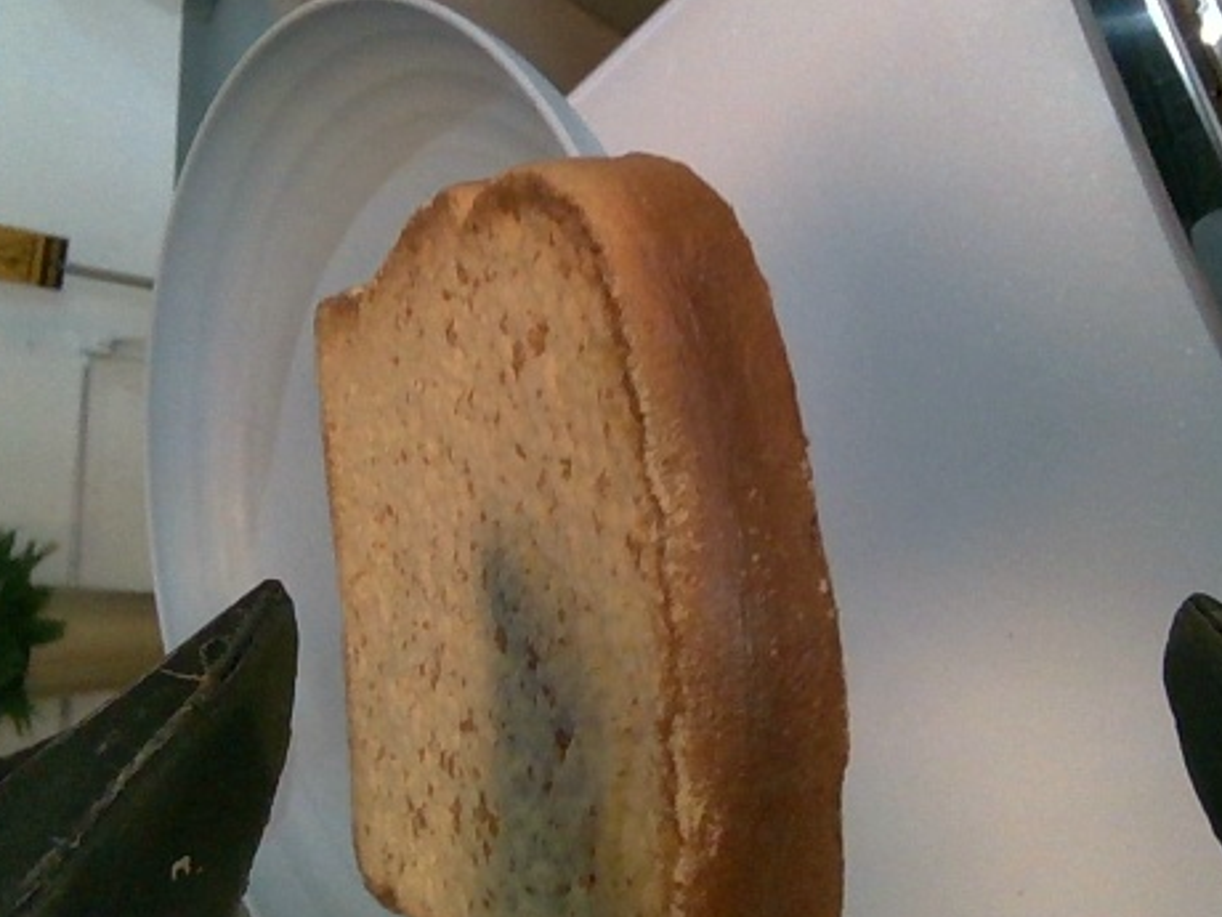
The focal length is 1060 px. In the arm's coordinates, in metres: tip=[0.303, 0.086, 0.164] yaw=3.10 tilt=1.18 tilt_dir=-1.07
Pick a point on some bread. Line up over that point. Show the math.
Bread: at (567, 588)
Going straight down, the gripper lands at: (725, 626)
Error right in the image: about -0.021 m
Error up in the image: about 0.006 m
Image right, in the arm's axes = (cos(yaw), sin(yaw)) = (cos(3.10), sin(3.10)) = (-0.999, 0.042)
Image up, in the arm's axes = (-sin(yaw), cos(yaw)) = (-0.042, -0.999)
Move = error right * image right + error up * image up = -0.021 * (-0.999, 0.042) + 0.006 * (-0.042, -0.999) = (0.021, -0.007) m
Goal = tip + move = (0.303, 0.086) + (0.021, -0.007) = (0.324, 0.079) m
Length of the move = sqrt(0.021^2 + (-0.007)^2) = 0.022 m
Lined up to begin with (within 0.02 m)? 0.022 >= 0.02, so no
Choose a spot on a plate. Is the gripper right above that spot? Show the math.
Plate: at (259, 325)
Going straight down, the gripper lands at: (725, 626)
Error right in the image: about -0.179 m
Error up in the image: about 0.099 m
Image right, in the arm's axes = (cos(yaw), sin(yaw)) = (cos(3.10), sin(3.10)) = (-0.999, 0.042)
Image up, in the arm's axes = (-sin(yaw), cos(yaw)) = (-0.042, -0.999)
Move = error right * image right + error up * image up = -0.179 * (-0.999, 0.042) + 0.099 * (-0.042, -0.999) = (0.175, -0.106) m
Goal = tip + move = (0.303, 0.086) + (0.175, -0.106) = (0.478, -0.020) m
Length of the move = sqrt(0.175^2 + (-0.106)^2) = 0.205 m
Lined up (within 0.02 m)? 0.205 >= 0.02, so no
